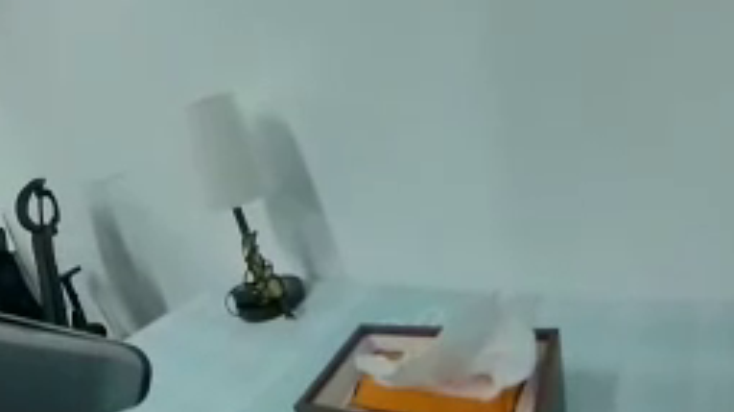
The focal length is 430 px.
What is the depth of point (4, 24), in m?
1.532
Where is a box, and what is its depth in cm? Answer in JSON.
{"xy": [323, 410], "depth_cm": 34.5}
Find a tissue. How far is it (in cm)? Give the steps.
Location: (482, 355)
Edges: (384, 385), (533, 332)
Span in pixels = √((533 − 384)² + (385 − 332)²) = 158 px
True span ≈ 12.7 cm
Distance from the camera = focal length × true span ÷ span in pixels = 430 × 12.7 ÷ 158 = 34.6 cm
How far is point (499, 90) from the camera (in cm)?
50.1
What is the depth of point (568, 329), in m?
0.478
